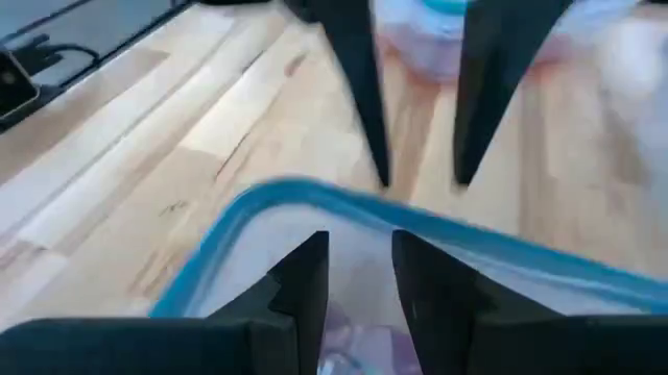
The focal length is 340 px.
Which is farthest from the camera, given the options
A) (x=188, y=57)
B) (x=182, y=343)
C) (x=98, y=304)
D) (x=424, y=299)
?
(x=188, y=57)

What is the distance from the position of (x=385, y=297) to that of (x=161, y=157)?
18.3 cm

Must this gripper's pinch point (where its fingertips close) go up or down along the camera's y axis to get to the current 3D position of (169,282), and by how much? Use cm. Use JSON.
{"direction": "down", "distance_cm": 3.1}

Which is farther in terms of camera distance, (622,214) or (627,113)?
(627,113)

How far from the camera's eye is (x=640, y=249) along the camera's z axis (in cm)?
19.5

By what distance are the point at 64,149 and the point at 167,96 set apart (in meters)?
0.09

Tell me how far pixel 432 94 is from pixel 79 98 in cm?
30.6

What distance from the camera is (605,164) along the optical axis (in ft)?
0.79

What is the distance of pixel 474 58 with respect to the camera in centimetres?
11.6

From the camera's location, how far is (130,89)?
11.84 inches

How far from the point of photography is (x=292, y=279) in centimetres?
7.1

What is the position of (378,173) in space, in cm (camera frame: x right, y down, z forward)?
(1.8, -0.6, 13.2)

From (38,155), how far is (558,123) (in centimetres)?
39.8

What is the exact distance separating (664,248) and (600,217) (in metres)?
0.03

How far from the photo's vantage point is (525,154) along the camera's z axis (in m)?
0.25

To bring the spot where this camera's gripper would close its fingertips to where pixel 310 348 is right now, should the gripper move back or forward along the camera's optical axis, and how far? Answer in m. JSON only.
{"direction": "back", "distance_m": 0.038}

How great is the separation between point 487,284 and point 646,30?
1.629 ft

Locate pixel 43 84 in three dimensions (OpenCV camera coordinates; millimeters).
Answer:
(-244, -89, 286)

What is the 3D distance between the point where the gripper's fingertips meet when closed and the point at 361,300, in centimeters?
7.9

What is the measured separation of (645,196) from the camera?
0.726 feet

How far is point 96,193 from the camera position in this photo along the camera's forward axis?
221mm

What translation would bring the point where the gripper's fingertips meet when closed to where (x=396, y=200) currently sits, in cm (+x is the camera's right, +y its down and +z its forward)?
(3.1, -1.1, 10.9)

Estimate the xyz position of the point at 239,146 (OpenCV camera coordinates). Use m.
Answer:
(-0.067, -0.032, 0.251)

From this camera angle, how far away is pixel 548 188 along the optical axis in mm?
226

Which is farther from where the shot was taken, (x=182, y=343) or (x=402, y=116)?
(x=402, y=116)

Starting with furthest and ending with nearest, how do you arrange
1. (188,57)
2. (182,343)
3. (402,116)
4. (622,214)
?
1. (188,57)
2. (402,116)
3. (622,214)
4. (182,343)

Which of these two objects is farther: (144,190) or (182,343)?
(144,190)
